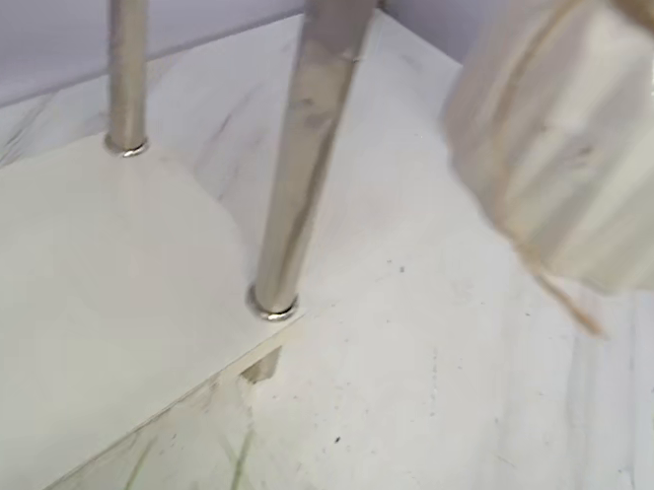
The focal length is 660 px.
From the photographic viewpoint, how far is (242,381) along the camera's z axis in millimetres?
435

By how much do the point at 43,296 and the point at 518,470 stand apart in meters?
0.304

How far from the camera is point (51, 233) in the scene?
39.8cm

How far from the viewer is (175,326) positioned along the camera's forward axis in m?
0.372

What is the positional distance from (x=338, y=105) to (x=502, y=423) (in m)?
0.255

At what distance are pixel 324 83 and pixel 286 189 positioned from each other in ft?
0.206

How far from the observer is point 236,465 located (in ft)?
1.303

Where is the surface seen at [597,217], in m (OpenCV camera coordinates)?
(0.072, -0.007, 0.179)

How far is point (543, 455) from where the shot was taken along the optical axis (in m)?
0.443

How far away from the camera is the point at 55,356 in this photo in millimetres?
345

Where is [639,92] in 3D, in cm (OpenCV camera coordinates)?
(7.4, -3.4, 15.8)

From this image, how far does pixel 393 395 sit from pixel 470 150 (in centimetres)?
27.7

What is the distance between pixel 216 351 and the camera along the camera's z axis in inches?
14.48

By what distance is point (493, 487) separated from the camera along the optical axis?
16.61 inches

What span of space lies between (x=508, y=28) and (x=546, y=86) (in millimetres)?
23

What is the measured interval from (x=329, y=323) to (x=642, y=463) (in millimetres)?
223

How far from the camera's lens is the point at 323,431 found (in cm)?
42.3

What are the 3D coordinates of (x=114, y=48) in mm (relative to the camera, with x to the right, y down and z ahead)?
(-133, -115, 401)
